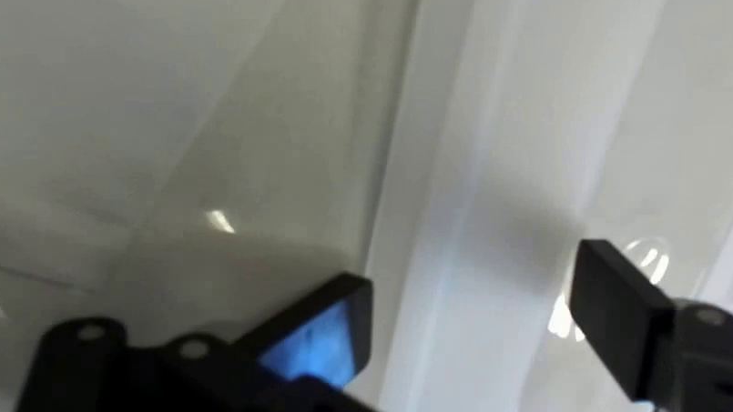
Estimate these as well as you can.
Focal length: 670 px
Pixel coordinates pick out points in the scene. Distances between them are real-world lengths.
Euclidean distance the spot at pixel (55, 316) to the spot at pixel (697, 163): 6.4 inches
distance the spot at pixel (700, 333) to the spot at pixel (367, 12): 3.2 inches
the spot at pixel (367, 12) z-depth: 4.6 inches
range to the spot at pixel (538, 165): 6.1 inches
distance camera to the spot at pixel (55, 316): 4.6 inches
depth reading for the spot at pixel (405, 172): 5.4 inches
the spot at pixel (675, 229) depth (from camera): 7.7 inches
the spot at pixel (697, 163) z distance from camera: 7.3 inches
